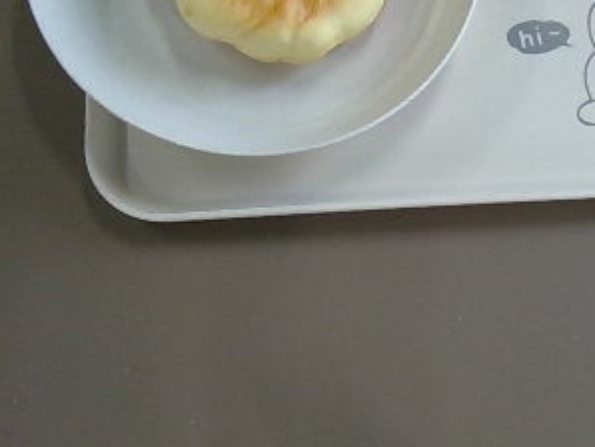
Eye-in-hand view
What's the camera's distance to the surface at (446, 166) (centimeters)? Number only. Answer: 40.5
How far does the camera sit from the surface at (66, 110) (centimeters)? Number only. Answer: 43.3
I'd like to know the distance between the surface at (382, 192) and the surface at (110, 226). I need it in centimeters. Number only. Answer: 12.1
